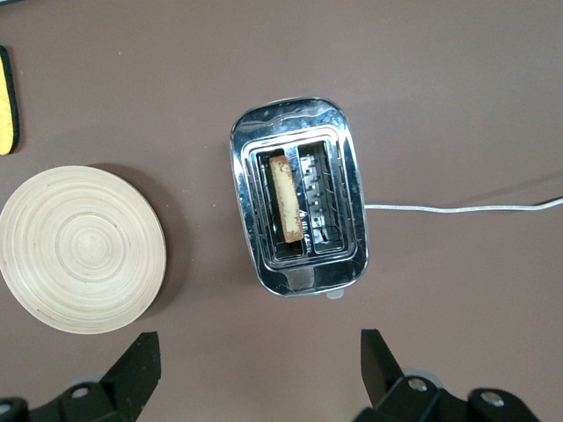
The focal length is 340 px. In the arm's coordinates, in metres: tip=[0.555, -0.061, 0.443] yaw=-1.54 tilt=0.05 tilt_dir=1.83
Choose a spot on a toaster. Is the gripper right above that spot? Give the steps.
Toaster: at (299, 196)
Going straight down, the gripper lands at: (284, 231)
Gap right in the picture ≈ 0.019 m
Gap up in the picture ≈ 0.043 m
Picture right, in the arm's axes = (cos(yaw), sin(yaw)) = (cos(-1.54), sin(-1.54)) = (0.031, -1.000)
Picture up, in the arm's axes = (-sin(yaw), cos(yaw)) = (1.000, 0.031)
Move = gap right × picture right + gap up × picture up = 0.019 × (0.031, -1.000) + 0.043 × (1.000, 0.031) = (0.044, -0.018) m
New position = tip + move = (0.555, -0.061) + (0.044, -0.018) = (0.599, -0.079) m
Length of the move = √(0.044² + (-0.018)²) = 0.048 m
Lined up (within 0.02 m)? 0.048 ≥ 0.02, so no
